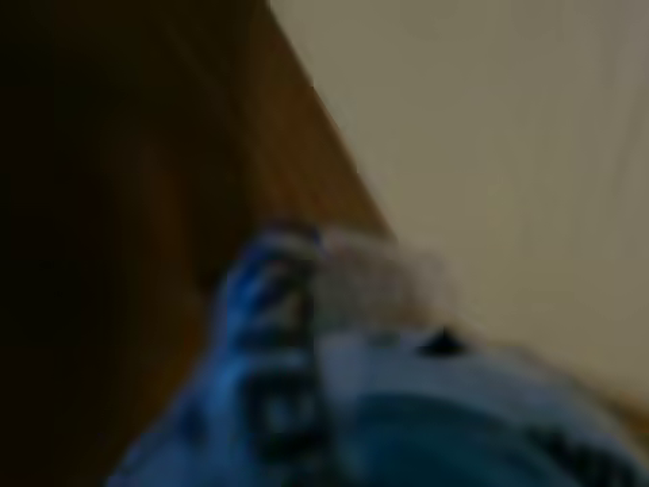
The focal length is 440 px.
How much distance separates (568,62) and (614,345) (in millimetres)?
296

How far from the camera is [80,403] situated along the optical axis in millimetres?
162

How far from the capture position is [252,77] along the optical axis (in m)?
0.201

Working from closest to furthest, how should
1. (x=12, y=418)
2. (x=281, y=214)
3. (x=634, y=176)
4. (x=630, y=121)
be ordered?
(x=12, y=418) → (x=630, y=121) → (x=634, y=176) → (x=281, y=214)

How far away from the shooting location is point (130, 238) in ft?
0.543

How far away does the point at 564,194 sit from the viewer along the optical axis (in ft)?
0.750

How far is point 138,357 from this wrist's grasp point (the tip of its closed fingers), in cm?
11.5

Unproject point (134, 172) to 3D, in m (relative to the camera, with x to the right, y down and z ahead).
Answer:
(-0.071, -0.026, 0.160)

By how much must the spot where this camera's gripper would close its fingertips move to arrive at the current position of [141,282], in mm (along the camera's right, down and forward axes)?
(-71, -19, 79)

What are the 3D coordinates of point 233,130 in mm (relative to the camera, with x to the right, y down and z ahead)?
(-42, -52, 199)

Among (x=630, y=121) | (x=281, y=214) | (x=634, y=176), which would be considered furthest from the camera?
(x=281, y=214)

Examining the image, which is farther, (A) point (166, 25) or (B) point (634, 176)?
(B) point (634, 176)

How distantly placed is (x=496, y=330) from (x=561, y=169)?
0.909 ft

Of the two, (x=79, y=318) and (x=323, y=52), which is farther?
(x=323, y=52)

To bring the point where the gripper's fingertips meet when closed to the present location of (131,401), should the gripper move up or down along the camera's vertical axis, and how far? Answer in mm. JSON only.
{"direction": "down", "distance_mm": 32}

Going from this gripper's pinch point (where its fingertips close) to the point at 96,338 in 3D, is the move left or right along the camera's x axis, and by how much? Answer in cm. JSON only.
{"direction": "left", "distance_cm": 8.3}

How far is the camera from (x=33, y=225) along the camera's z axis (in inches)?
5.26

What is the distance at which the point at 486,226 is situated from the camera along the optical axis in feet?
0.957

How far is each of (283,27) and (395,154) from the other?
9.6 centimetres

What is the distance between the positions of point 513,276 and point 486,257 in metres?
0.029

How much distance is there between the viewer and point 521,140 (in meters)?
0.206

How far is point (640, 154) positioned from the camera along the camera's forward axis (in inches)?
7.33

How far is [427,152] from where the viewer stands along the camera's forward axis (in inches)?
9.64

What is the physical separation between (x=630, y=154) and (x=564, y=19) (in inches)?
2.90

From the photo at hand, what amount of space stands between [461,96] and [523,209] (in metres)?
0.091

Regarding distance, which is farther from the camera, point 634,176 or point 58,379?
point 634,176

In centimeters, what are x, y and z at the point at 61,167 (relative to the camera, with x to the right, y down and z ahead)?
(-8.4, -2.4, 13.7)
